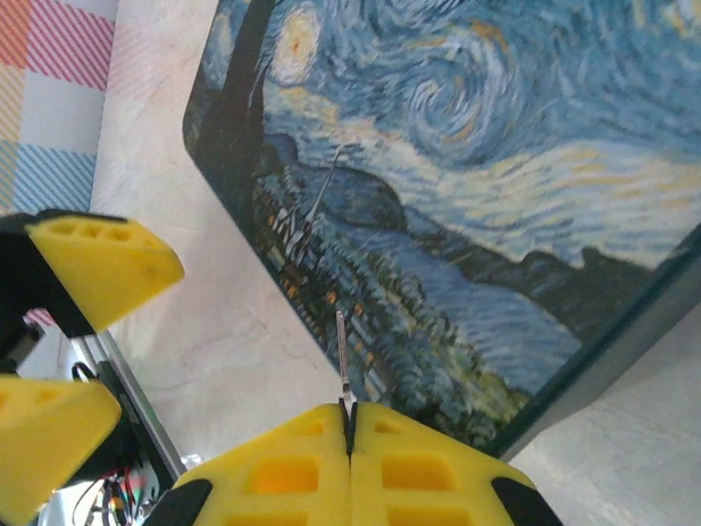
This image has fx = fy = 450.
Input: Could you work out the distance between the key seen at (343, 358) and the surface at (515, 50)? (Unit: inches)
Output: Roughly 3.0 inches in a straight line.
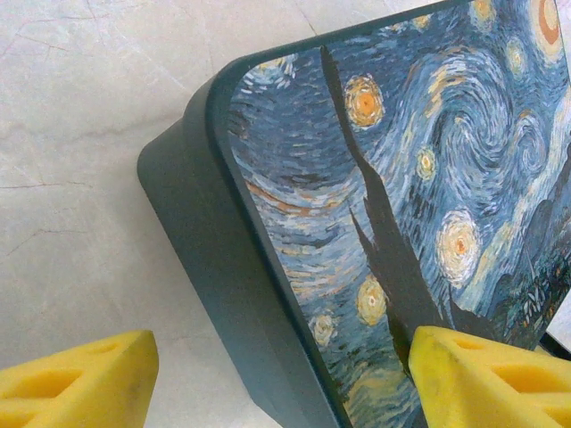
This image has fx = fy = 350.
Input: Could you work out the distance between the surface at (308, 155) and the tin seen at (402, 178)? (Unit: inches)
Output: Roughly 1.3 inches in a straight line.
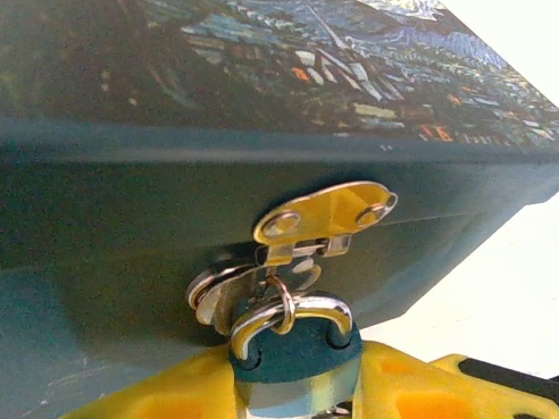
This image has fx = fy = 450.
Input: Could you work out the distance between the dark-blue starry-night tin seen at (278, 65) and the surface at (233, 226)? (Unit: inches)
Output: Roughly 1.0 inches in a straight line.
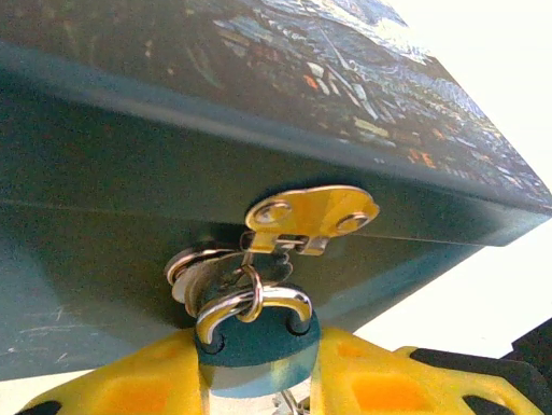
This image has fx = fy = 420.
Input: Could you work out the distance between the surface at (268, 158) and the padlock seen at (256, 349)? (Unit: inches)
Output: Roughly 1.7 inches in a straight line.
